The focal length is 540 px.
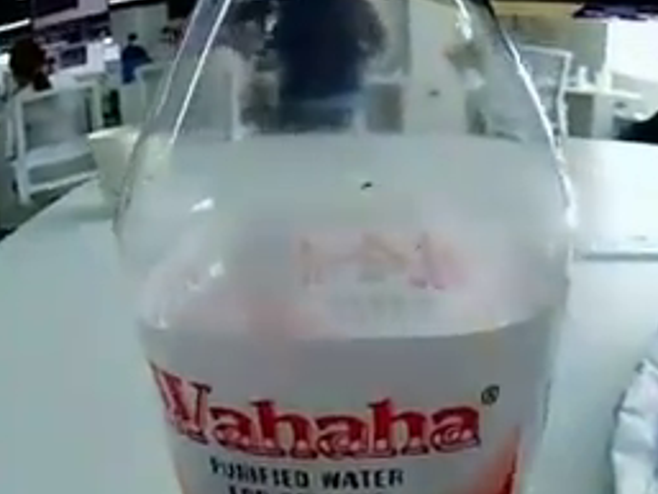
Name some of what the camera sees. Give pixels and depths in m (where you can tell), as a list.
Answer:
- paper cup (116, 157): 0.486 m
- clear water bottle (346, 336)

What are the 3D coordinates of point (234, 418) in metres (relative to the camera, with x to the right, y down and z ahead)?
(-0.011, 0.019, 0.059)

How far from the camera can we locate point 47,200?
97.71 inches

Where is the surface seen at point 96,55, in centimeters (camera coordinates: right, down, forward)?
(-143.6, -123.4, 301.2)

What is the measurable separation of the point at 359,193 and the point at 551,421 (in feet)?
0.623

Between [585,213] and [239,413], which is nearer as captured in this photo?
[239,413]

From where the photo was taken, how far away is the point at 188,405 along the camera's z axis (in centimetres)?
6.1

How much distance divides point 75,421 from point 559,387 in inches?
8.67

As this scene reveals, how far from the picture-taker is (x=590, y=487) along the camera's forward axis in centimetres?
16.6

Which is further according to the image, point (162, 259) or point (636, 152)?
point (636, 152)

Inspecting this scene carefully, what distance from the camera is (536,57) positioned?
9.836 feet

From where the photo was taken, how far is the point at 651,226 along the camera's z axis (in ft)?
1.483

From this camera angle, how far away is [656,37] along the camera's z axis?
3249 millimetres

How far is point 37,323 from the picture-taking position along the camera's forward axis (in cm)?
30.4

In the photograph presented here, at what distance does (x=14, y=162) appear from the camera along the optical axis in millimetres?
2294

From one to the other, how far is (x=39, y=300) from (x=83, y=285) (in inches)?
1.34

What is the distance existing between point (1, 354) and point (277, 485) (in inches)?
11.03

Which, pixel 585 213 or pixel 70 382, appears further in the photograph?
pixel 585 213
